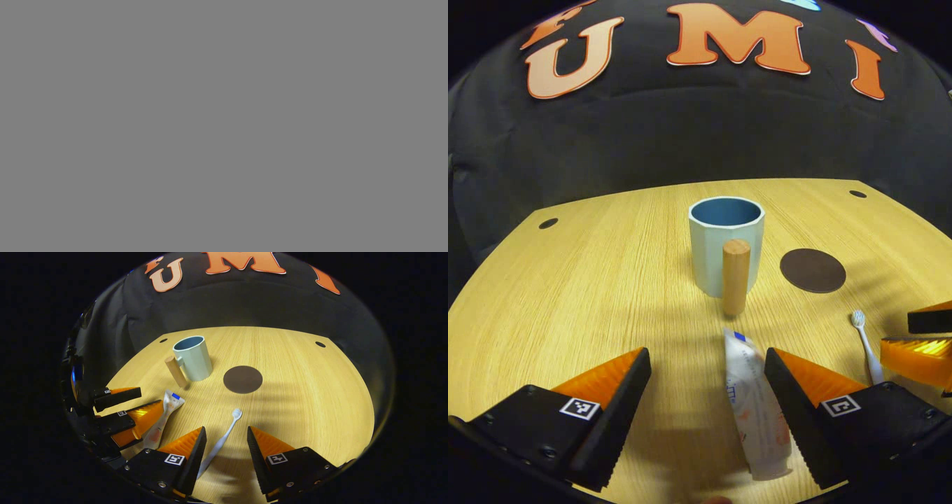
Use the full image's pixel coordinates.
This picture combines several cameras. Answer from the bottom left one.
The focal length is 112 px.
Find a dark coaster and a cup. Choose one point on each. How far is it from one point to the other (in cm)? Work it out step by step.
Dark coaster: at (243, 379), depth ≈ 23.6 cm
Cup: at (192, 357), depth ≈ 20.3 cm
Gap in the image plane ≈ 11.0 cm
Depth gap = 23.6 - 20.3 = 3.3 cm
Total distance = √(gap in the image plane² + depth gap²) = √(11.0² + 3.3²) = 11.5 cm
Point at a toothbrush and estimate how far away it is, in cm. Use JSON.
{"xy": [220, 443], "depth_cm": 14.4}
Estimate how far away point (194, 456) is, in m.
0.075
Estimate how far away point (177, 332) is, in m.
0.577
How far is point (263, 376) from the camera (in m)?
0.234
